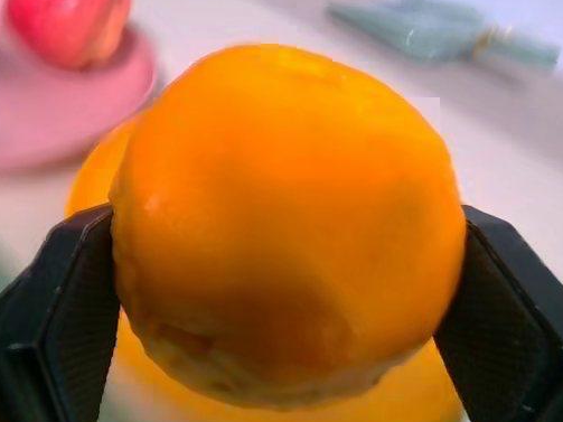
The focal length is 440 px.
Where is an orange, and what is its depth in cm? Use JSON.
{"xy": [287, 225], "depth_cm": 6.4}
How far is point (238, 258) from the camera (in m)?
0.064
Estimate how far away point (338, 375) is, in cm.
6.6
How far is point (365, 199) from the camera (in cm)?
6.6
